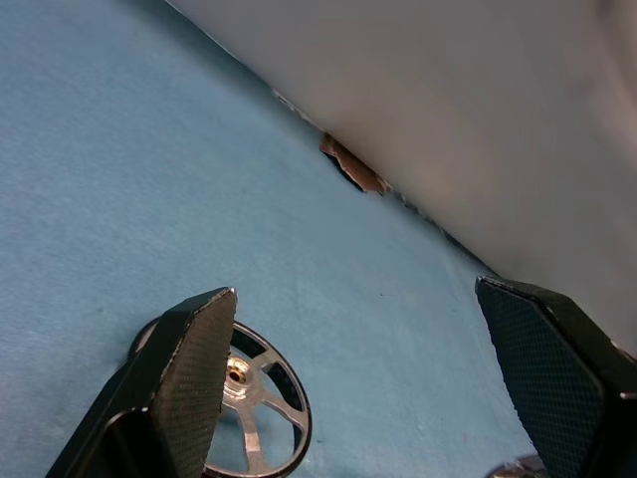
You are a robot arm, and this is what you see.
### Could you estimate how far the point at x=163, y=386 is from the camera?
It's roughly 6.4 cm from the lens.

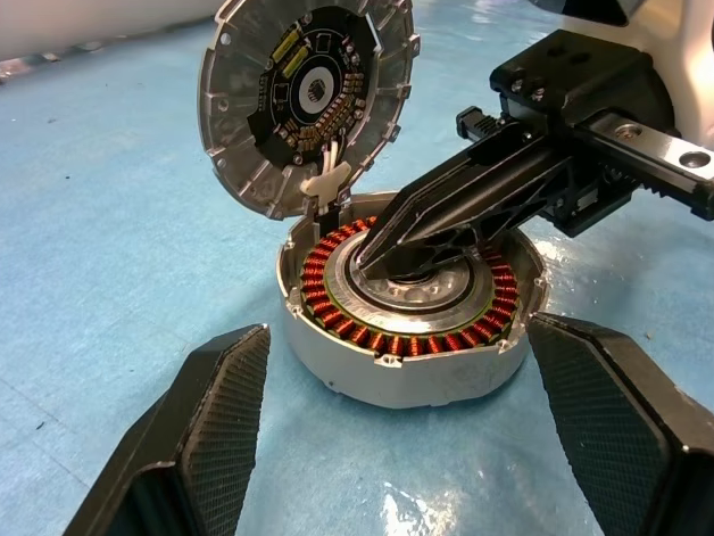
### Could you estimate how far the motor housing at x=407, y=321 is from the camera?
It's roughly 14.0 cm from the lens.

